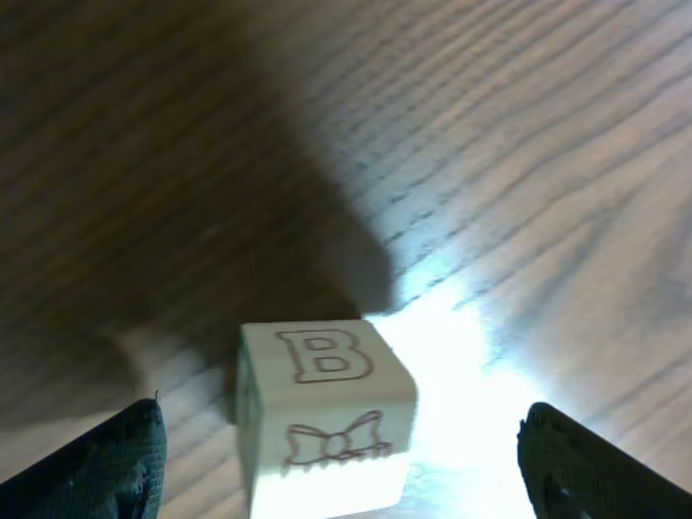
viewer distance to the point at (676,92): 0.120 meters.
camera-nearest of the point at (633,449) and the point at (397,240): The point at (397,240).
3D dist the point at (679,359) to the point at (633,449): 0.038 meters.
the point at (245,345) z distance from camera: 0.097 meters.
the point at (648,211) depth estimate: 0.131 meters.
